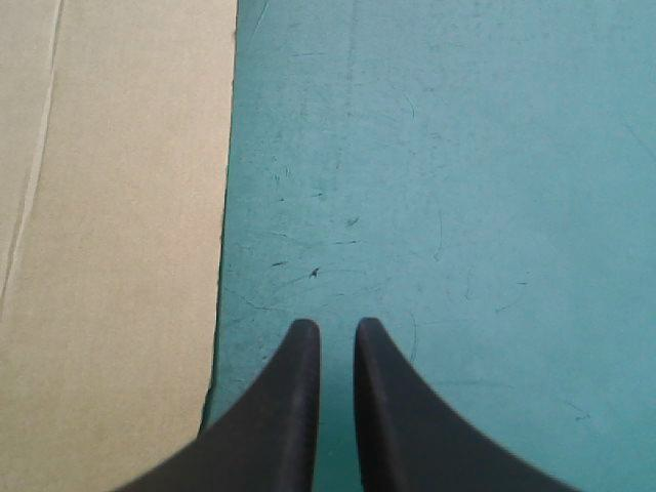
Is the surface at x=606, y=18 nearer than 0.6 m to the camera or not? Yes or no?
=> Yes
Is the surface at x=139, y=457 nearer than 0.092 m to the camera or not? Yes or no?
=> No
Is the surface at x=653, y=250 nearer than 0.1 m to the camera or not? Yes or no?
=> No
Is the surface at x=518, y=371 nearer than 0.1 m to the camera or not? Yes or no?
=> No
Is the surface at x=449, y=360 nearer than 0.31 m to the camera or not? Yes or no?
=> Yes
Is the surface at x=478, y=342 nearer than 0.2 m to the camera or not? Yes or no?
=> No
